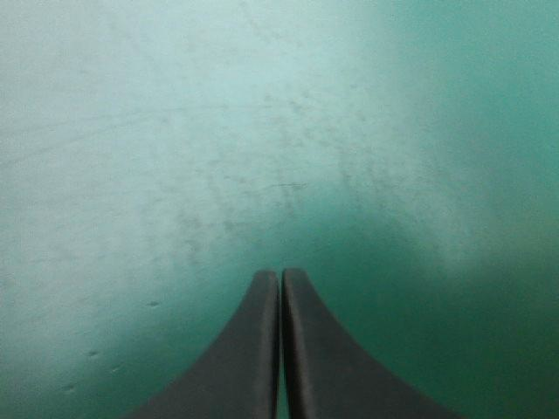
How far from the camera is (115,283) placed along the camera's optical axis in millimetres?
191

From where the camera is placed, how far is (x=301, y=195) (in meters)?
0.26

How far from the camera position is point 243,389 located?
0.213 feet

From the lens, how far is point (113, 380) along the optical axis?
178mm

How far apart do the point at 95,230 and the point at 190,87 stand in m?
0.10

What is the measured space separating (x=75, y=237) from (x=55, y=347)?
4.5 centimetres

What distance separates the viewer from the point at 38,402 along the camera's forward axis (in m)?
0.16

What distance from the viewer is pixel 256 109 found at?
0.866ft

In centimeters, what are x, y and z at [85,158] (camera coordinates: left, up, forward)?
(8.8, 1.4, 20.2)

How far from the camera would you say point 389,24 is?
338 millimetres

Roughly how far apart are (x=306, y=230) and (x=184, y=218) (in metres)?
0.07

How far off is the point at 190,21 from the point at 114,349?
18.5 cm

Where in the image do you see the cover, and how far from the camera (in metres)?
(219, 131), 0.245 metres

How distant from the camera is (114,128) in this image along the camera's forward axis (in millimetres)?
214

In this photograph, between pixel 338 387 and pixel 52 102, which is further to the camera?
pixel 52 102

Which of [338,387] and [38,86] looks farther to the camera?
[38,86]

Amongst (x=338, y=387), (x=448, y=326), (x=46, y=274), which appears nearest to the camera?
(x=338, y=387)

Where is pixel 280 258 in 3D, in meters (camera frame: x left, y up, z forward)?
(-0.003, -0.039, 0.237)
